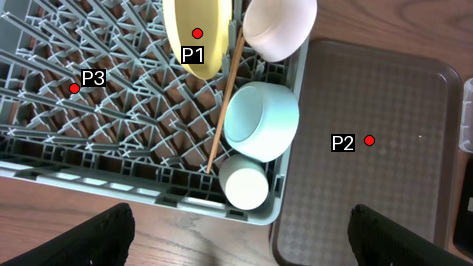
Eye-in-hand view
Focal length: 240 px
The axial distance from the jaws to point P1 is 30.8 cm.
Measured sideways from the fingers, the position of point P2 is 23.6 cm to the right.
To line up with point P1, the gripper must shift left.
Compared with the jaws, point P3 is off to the left.
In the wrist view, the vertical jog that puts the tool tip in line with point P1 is 4.9 cm up.
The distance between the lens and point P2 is 43.0 cm.
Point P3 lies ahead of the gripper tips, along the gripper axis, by 33.7 cm.
